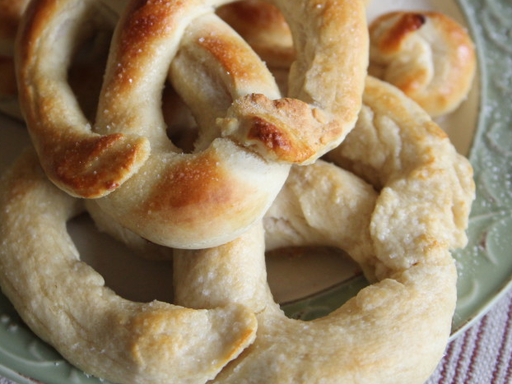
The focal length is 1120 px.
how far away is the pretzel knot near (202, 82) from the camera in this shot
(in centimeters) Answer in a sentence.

The pretzel knot near (202, 82) is at a depth of 37 centimetres.

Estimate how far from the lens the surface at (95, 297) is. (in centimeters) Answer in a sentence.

The surface at (95, 297) appears at a camera distance of 35 centimetres.

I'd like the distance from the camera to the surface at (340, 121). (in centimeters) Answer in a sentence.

The surface at (340, 121) has a depth from the camera of 35 centimetres.

